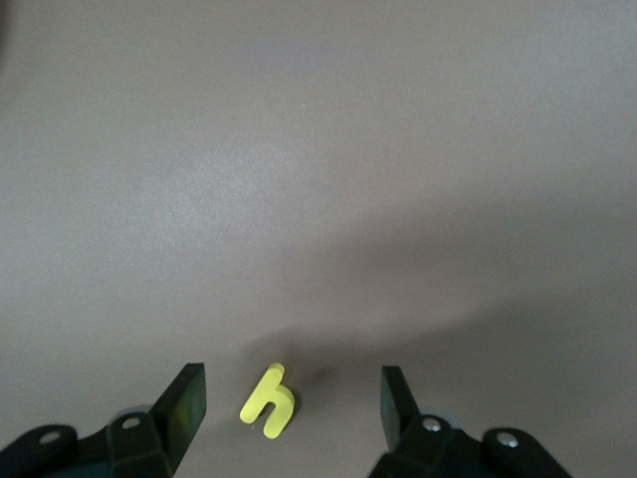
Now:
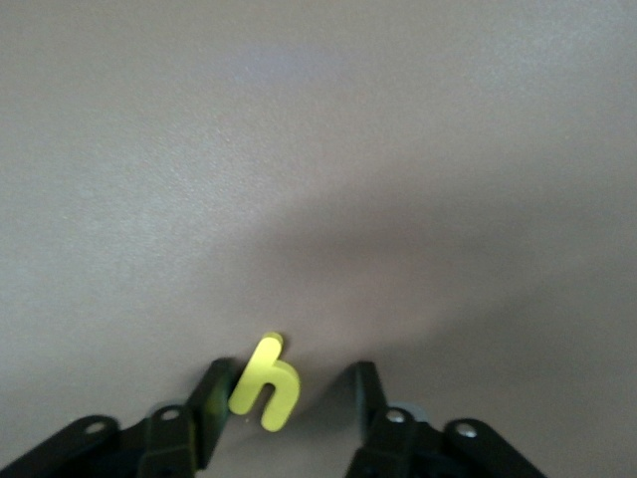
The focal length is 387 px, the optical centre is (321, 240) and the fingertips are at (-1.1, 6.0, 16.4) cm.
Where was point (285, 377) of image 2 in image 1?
[284, 398]
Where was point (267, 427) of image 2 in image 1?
[267, 435]
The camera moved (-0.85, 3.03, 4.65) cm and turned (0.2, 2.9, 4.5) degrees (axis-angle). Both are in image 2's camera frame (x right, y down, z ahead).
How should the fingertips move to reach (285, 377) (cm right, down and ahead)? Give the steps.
Match in image 1: (284, 398)
Lens distortion: small
With the camera's turn undone = (284, 398) rotated by (-0.2, -2.9, -4.5) degrees = (277, 404)
Parallax in y = 404 - 377 = 27 px
Pixels from centre = 404 - 240 = 164 px
Depth = (focal length × move down - pixels from centre × move ahead) / parallax = (387 × 3.03 - 164 × 4.65) / 27 = (1172.61 - 762.6) / 27 = 410.01 / 27 = 15.2 cm
Right of the camera = (x - centre x) × depth / focal length = (285 - 321) × 15.2 / 387 = -1.4 cm
Down from the camera = (y - centre y) × depth / focal length = (377 - 240) × 15.2 / 387 = 5.4 cm
From the fingertips = (right, down, depth) - fingertips = (-1.4, 5.4, 15.2) - (-1.1, 6.0, 16.4) = (-0.3, -0.6, -1.2) cm
Is that point where the fingertips would close? yes
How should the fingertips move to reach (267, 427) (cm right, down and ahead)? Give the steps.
Match in image 1: (267, 435)
Lens distortion: small
With the camera's turn undone = (267, 435) rotated by (-0.2, -2.9, -4.5) degrees = (263, 443)
Parallax in y = 443 - 427 = 16 px
Pixels from centre = 443 - 240 = 203 px
Depth = (focal length × move down - pixels from centre × move ahead) / parallax = (387 × 3.03 - 203 × 4.65) / 16 = (1172.61 - 943.95) / 16 = 228.66 / 16 = 14.3 cm
Right of the camera = (x - centre x) × depth / focal length = (267 - 321) × 14.3 / 387 = -2.0 cm
Down from the camera = (y - centre y) × depth / focal length = (427 - 240) × 14.3 / 387 = 6.9 cm
From the fingertips = (right, down, depth) - fingertips = (-2.0, 6.9, 14.3) - (-1.1, 6.0, 16.4) = (-0.9, 0.9, -2.1) cm
Is that point where the fingertips would close? yes
